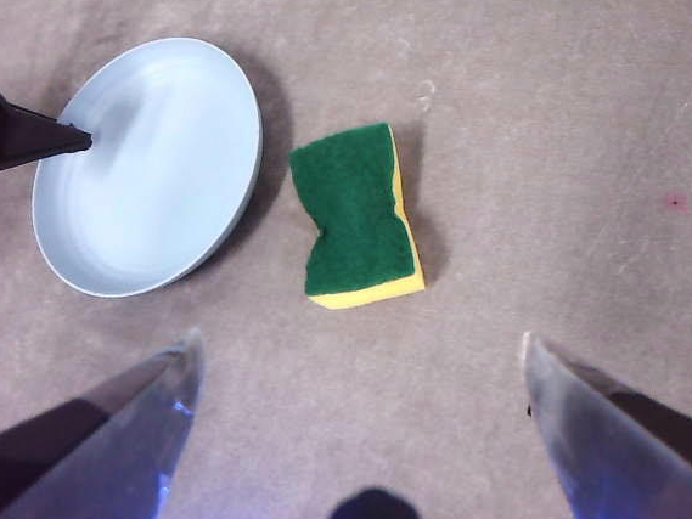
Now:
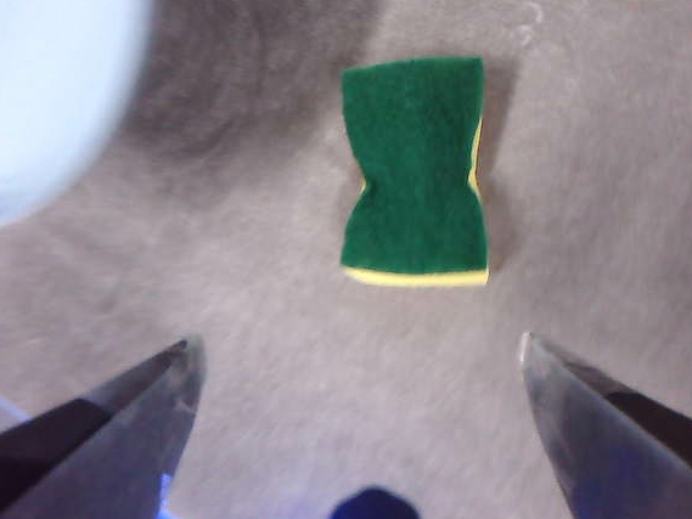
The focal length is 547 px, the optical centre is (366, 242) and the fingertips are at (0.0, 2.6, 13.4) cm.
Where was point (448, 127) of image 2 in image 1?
[371, 175]
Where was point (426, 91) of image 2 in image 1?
[349, 153]
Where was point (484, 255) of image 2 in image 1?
[412, 262]
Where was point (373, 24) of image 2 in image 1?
[314, 119]
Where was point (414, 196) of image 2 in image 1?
[352, 229]
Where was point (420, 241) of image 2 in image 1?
[360, 261]
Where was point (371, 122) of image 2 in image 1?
[314, 184]
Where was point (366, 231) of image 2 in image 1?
[321, 264]
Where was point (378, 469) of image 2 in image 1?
[369, 465]
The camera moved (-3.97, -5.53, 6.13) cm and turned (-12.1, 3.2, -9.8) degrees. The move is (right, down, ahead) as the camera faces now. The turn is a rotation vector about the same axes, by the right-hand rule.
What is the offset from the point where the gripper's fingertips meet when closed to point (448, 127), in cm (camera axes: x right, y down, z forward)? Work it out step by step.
Same point in image 1: (371, 175)
Lens distortion: small
Corrected for the turn = (371, 175) rotated by (12.1, -3.2, 9.8) degrees = (362, 53)
Shift in x = 362 − 448 = -86 px
Pixels from centre = 362 − 366 = -4 px
Depth = (focal length × move right − pixels from centre × move ahead) ÷ shift = (547 × (-3.97) − (-4) × 6.13) ÷ (-86) = (-2171.59 − (-24.52)) ÷ (-86) = -2147.07 ÷ (-86) = 25.0 cm
Right of the camera = (x − centre x) × depth ÷ focal length = (448 − 366) × 25.0 ÷ 547 = 3.7 cm
Down from the camera = (y − centre y) × depth ÷ focal length = (127 − 242) × 25.0 ÷ 547 = -5.3 cm
From the fingertips = (right, down, depth) − fingertips = (3.7, -5.3, 25.0) − (0.0, 2.6, 13.4) = (3.7, -7.9, 11.6) cm
If I closed now, would that point be between the fingertips? no
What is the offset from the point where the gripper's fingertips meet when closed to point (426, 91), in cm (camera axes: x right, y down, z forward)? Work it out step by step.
Same point in image 1: (349, 153)
Lens distortion: small
Corrected for the turn = (349, 153) rotated by (12.1, -3.2, 9.8) degrees = (343, 24)
Shift in x = 343 − 426 = -83 px
Pixels from centre = 343 − 366 = -23 px
Depth = (focal length × move right − pixels from centre × move ahead) ÷ shift = (547 × (-3.97) − (-23) × 6.13) ÷ (-83) = (-2171.59 − (-140.99)) ÷ (-83) = -2030.6 ÷ (-83) = 24.5 cm
Right of the camera = (x − centre x) × depth ÷ focal length = (426 − 366) × 24.5 ÷ 547 = 2.7 cm
Down from the camera = (y − centre y) × depth ÷ focal length = (91 − 242) × 24.5 ÷ 547 = -6.8 cm
From the fingertips = (right, down, depth) − fingertips = (2.7, -6.8, 24.5) − (0.0, 2.6, 13.4) = (2.7, -9.4, 11.1) cm
If I closed now, would that point be between the fingertips? no
